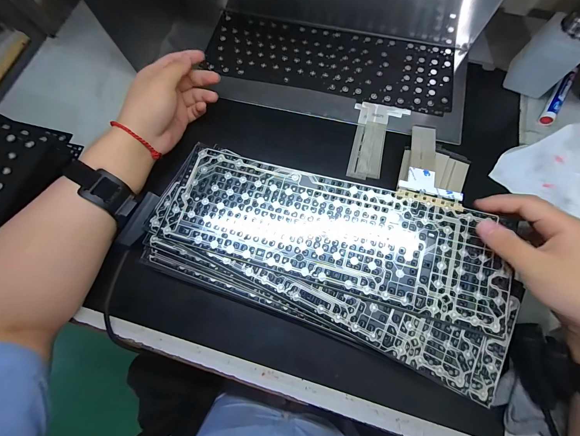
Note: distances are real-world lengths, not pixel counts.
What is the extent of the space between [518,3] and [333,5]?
32.0 cm

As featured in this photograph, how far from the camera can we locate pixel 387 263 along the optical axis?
0.277m

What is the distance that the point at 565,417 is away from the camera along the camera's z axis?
0.255 metres

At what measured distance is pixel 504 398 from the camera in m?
0.271

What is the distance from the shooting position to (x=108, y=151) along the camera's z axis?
295 millimetres

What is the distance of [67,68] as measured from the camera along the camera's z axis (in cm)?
43.4

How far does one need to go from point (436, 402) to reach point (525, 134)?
367 mm

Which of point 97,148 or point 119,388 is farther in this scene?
point 119,388

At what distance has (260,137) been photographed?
14.60 inches

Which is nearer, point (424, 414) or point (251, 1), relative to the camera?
point (424, 414)

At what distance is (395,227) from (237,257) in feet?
0.570

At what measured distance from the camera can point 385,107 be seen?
0.380m

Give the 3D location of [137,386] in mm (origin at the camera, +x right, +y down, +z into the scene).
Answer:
(-283, 313, 502)

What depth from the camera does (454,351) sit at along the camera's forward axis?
25.5 cm

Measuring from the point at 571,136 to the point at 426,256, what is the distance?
0.257 m

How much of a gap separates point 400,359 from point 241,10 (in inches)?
22.32

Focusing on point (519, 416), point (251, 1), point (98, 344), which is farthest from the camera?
point (98, 344)

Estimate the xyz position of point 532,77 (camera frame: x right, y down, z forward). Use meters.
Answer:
(0.330, -0.191, 0.359)

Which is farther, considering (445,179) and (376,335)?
(445,179)

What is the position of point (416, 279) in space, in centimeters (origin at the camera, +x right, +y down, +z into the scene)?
(12.9, 6.2, 27.0)

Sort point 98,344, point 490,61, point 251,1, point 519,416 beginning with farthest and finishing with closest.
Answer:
point 98,344
point 251,1
point 490,61
point 519,416

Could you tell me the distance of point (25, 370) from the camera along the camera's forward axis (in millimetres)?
230

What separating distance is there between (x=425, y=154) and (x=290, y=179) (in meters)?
0.164
